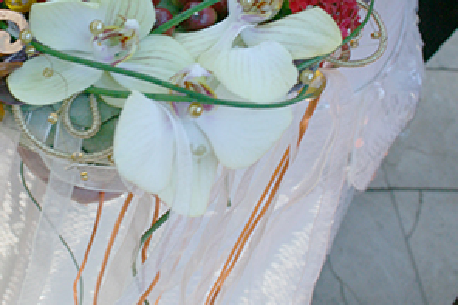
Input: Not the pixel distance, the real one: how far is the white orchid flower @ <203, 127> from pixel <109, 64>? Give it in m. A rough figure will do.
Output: 0.06 meters
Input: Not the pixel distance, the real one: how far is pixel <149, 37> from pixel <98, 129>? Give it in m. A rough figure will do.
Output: 0.06 meters
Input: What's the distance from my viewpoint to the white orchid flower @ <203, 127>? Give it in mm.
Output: 573 millimeters
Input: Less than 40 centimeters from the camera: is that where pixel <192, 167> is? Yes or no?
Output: no
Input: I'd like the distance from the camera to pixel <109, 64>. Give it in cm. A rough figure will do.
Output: 57 centimeters
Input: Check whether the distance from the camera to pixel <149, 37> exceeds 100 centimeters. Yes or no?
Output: no
